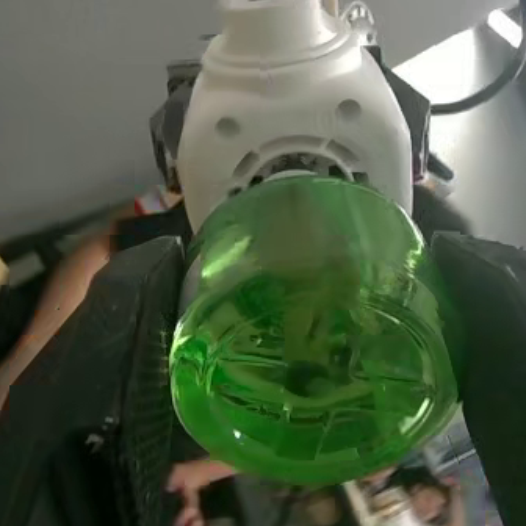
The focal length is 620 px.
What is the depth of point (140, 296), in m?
0.080
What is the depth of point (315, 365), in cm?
8.5
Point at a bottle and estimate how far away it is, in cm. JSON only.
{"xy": [310, 365], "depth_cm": 8.5}
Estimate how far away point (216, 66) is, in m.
0.132
